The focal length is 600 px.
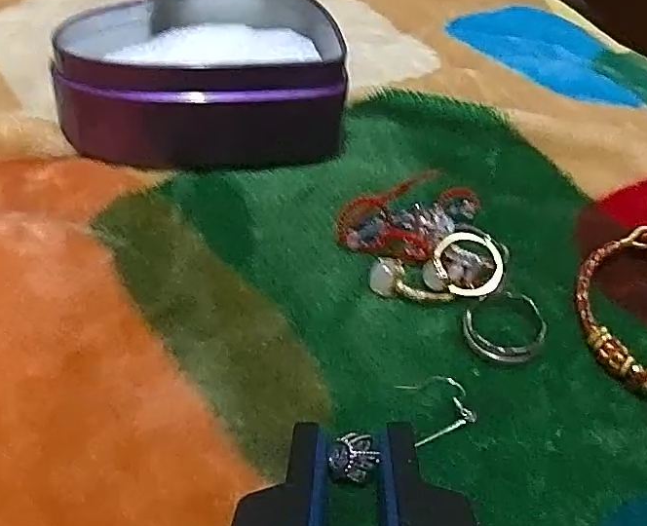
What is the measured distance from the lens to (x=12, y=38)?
22.2cm

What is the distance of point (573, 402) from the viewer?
136mm

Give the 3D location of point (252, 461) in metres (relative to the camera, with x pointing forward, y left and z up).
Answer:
(0.113, 0.014, -0.039)

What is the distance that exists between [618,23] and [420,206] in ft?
6.899

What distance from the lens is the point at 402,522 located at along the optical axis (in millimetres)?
84

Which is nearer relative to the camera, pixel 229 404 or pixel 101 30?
pixel 229 404

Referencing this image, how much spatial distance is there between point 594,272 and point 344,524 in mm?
111

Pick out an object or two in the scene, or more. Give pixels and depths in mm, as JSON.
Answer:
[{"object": "earring", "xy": [353, 454], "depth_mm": 115}]

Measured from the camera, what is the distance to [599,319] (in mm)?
157

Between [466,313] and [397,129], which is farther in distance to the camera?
[397,129]

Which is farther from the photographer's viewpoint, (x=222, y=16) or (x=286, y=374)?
(x=222, y=16)

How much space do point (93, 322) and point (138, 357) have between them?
0.040 ft

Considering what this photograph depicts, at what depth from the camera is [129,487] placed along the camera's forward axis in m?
0.098

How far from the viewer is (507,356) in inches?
5.67

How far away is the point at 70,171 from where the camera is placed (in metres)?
0.177

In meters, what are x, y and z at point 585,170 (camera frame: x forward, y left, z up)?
(0.199, -0.093, 0.034)

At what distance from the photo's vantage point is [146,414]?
0.110 metres

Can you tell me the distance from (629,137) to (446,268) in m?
0.114
